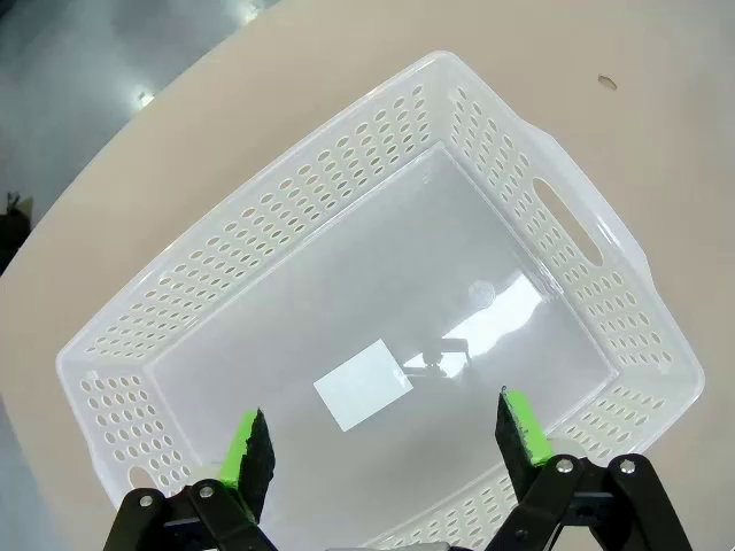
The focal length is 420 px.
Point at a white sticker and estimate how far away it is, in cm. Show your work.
Pixel: (371, 379)
Edges: (327, 408), (396, 364)
Apparent size = sqrt((396 - 327)**2 + (408 - 364)**2) = 82 px
Actual size ~ 5.0 cm
Distance from the camera = focal length * actual size / apparent size = 420 * 5.0 / 82 = 25.6 cm
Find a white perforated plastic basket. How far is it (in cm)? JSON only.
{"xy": [399, 232], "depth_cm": 25.1}
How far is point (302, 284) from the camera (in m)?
0.26
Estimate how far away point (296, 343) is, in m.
0.25
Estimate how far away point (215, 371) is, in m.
0.26
